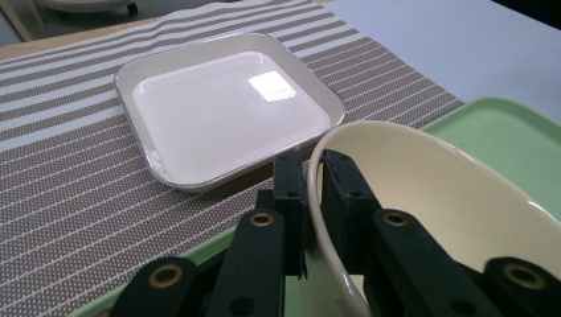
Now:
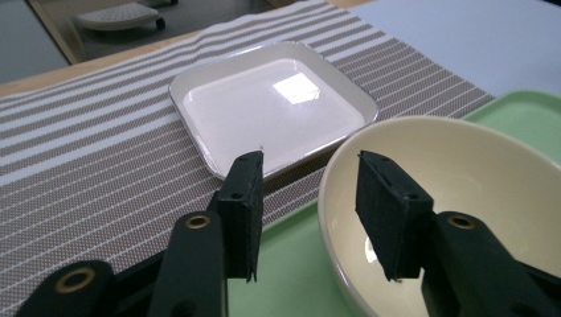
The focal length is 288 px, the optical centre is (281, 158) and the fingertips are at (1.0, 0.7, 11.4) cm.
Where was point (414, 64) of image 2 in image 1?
[386, 64]
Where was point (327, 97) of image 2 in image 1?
[293, 95]
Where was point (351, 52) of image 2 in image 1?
[322, 48]
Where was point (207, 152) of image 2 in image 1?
[152, 152]
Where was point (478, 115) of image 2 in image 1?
[447, 121]
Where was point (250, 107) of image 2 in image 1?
[209, 103]
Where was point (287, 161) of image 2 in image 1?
[245, 163]
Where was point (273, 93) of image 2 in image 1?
[235, 88]
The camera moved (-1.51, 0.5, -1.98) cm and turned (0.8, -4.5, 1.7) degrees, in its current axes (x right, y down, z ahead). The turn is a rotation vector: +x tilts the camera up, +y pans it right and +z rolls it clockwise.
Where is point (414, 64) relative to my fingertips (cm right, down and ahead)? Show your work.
Match in image 1: (386, 64)
Lens distortion: small
Without the rotation = (386, 64) rotated by (-0.8, 4.5, -1.7) degrees = (409, 62)
Parallax in x = 409 - 414 = -5 px, too small to triangulate
Depth by eye ≈ 31.3 cm
Right of the camera ≈ 14.6 cm
Down from the camera ≈ -10.4 cm
Offset = (right, down, depth) - fingertips = (14.6, -10.4, 31.3) - (1.0, 0.7, 11.4) = (13.6, -11.1, 19.9) cm
Between the fingers? no
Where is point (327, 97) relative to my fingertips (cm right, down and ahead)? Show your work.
Match in image 1: (293, 95)
Lens distortion: small
Without the rotation = (293, 95) rotated by (-0.8, 4.5, -1.7) degrees = (314, 98)
Parallax in x = 314 - 327 = -13 px
Pixels from centre = 314 - 281 = 33 px
Depth = (focal length * move right - pixels from centre * move ahead) / parallax = (288 * (-1.51) - 33 * (-1.98)) / (-13) = (-434.88 - (-65.34)) / (-13) = -369.54 / (-13) = 28.4 cm
Right of the camera = (x - centre x) * depth / focal length = (327 - 281) * 28.4 / 288 = 4.5 cm
Down from the camera = (y - centre y) * depth / focal length = (97 - 158) * 28.4 / 288 = -6.0 cm
Offset = (right, down, depth) - fingertips = (4.5, -6.0, 28.4) - (1.0, 0.7, 11.4) = (3.5, -6.7, 17.0) cm
Between the fingers? no
